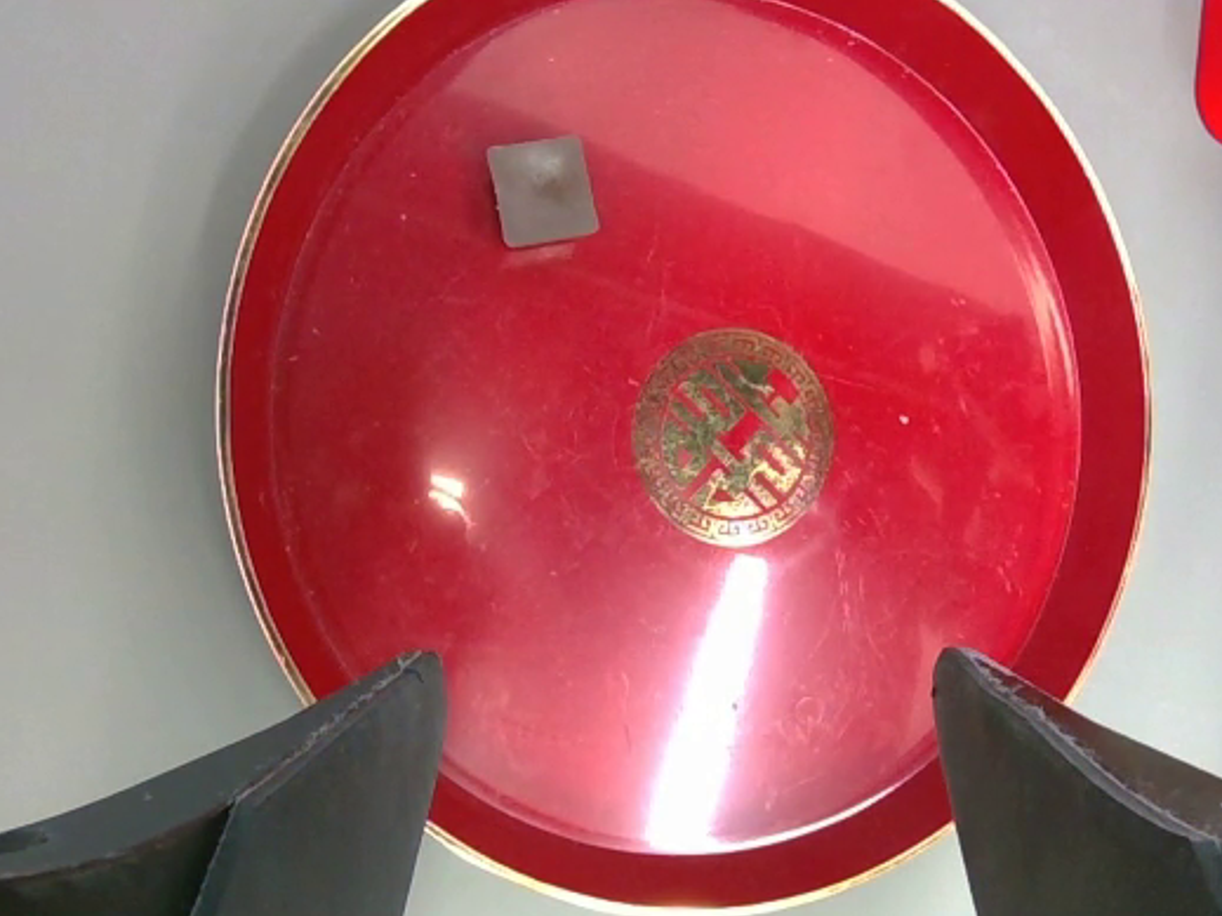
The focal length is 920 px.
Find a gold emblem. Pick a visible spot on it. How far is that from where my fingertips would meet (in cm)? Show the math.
Where the fingertips would meet: pixel (686, 673), depth ~ 14.9 cm
Gold emblem: pixel (728, 436), depth ~ 30.0 cm
Forward = object depth - fingertip depth = 30.0 - 14.9 = 15.1 cm
Right of the fingertips ~ 1.5 cm
Down from the fingertips ~ -5.8 cm
Straight-line distance = sqrt(forward**2 + right**2 + down**2) = sqrt(15.1**2 + 1.5**2 + (-5.8)**2) = 16.2 cm
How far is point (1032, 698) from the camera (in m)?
0.12
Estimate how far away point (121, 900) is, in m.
0.07
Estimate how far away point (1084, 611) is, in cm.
33.3
